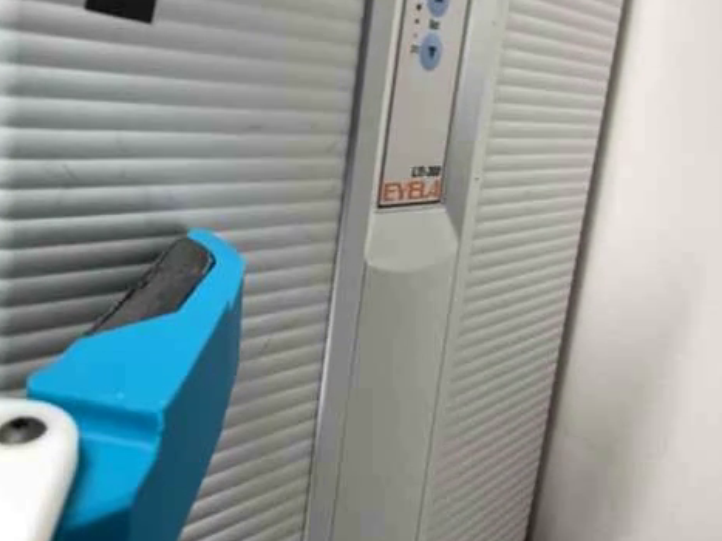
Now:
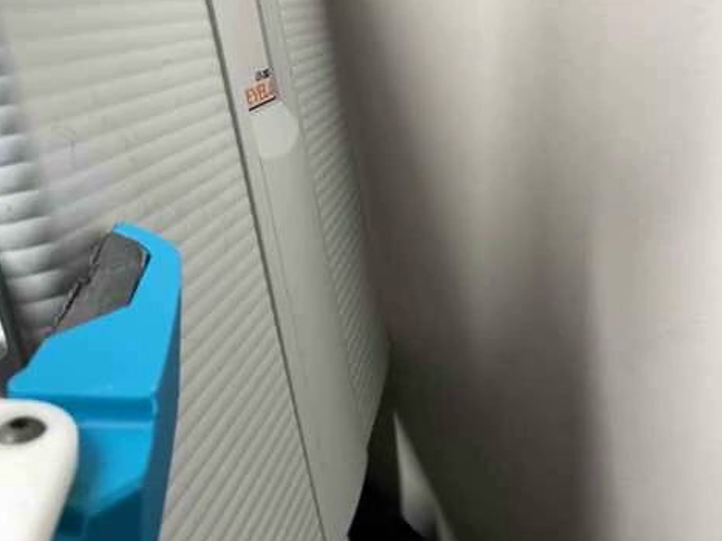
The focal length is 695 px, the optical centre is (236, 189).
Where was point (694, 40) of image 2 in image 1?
out of view
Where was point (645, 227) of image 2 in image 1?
out of view
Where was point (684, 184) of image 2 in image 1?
out of view
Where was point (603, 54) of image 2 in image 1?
out of view
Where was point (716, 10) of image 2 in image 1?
out of view
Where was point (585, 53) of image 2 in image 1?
out of view
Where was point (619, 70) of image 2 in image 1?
out of view
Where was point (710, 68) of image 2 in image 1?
out of view
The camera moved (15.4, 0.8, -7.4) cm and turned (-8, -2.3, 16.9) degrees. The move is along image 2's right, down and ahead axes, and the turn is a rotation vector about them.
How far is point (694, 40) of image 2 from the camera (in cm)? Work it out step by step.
In image 1: out of view, so can't triangulate
Depth by eye ≈ 26.0 cm
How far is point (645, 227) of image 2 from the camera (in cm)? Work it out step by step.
In image 1: out of view, so can't triangulate
Depth by eye ≈ 28.8 cm
